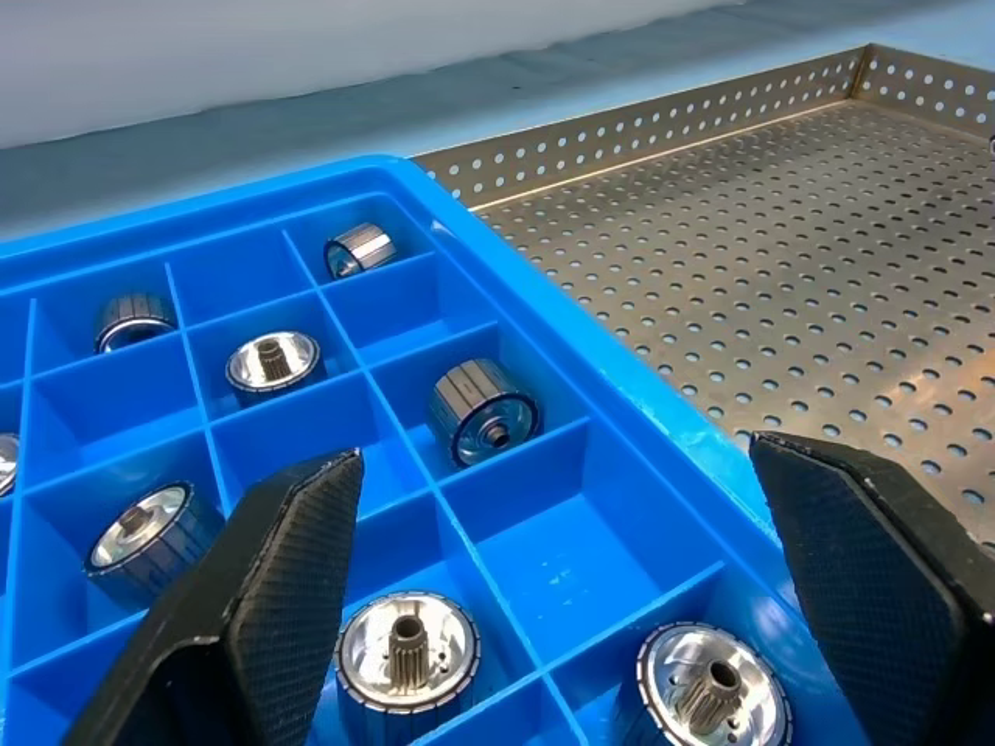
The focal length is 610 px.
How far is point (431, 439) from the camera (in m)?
0.225
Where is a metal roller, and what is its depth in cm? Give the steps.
Pixel: (482, 415)
Endpoints: (434, 431), (521, 388)
Apparent span = sqrt((521 - 434)**2 + (431 - 388)**2) = 97 px
Physical span ~ 3.2 cm
Depth = focal length * physical span / apparent span = 610 * 3.2 / 97 = 20.1 cm
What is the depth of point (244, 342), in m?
0.238
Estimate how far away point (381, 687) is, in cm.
13.8
